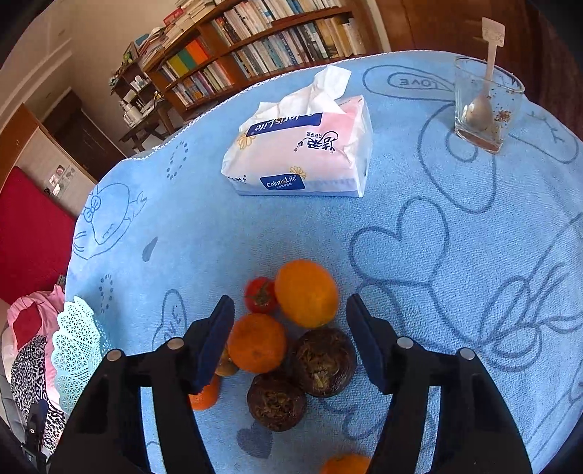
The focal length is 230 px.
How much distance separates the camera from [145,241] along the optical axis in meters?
0.271

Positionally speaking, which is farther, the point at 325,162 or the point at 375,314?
the point at 325,162

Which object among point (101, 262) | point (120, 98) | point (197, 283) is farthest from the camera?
point (120, 98)

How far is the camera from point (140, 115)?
171.1 cm

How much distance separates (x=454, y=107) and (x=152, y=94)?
2.574 meters

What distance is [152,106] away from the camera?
1479 mm

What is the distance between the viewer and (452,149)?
152 millimetres

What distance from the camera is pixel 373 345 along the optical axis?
7.4 centimetres

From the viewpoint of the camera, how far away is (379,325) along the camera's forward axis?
0.083 m

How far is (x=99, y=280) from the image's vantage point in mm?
273

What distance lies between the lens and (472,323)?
3.83 inches

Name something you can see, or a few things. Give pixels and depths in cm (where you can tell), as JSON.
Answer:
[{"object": "desk", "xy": [421, 226], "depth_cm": 13.9}, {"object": "small brownish fruit", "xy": [226, 365], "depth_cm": 13.3}, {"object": "small tomato", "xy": [260, 295], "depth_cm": 14.3}, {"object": "spoon", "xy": [485, 105]}, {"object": "tissue pack", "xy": [303, 152], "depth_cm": 15.5}]

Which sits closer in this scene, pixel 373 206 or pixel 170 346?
pixel 170 346

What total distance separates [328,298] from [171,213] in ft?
0.794

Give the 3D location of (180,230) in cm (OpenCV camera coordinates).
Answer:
(-13.1, -0.8, 24.4)

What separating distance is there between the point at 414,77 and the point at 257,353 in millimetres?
346

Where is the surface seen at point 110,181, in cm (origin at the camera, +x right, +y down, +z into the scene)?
(-35.0, -10.9, 32.2)

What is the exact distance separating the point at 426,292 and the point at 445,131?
158 millimetres
